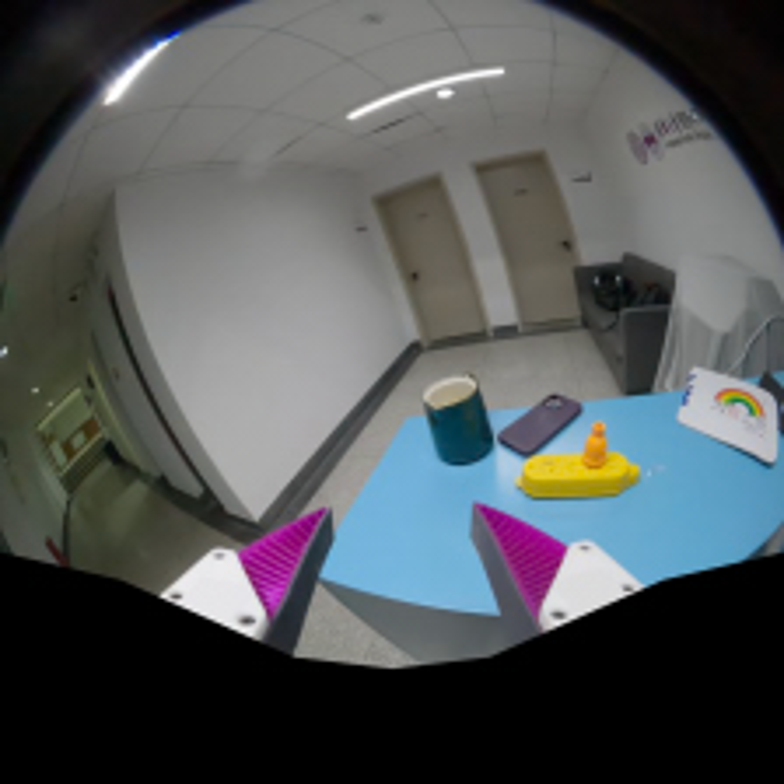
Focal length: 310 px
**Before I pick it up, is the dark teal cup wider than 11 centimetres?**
No

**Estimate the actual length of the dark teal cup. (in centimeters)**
Approx. 14.5 centimetres

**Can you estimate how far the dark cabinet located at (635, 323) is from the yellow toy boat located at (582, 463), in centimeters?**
Approx. 152.3 centimetres

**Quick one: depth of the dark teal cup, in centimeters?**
Approx. 44.8 centimetres

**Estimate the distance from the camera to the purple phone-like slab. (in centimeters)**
Approx. 47.9 centimetres

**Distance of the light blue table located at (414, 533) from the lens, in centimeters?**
Approx. 38.7 centimetres

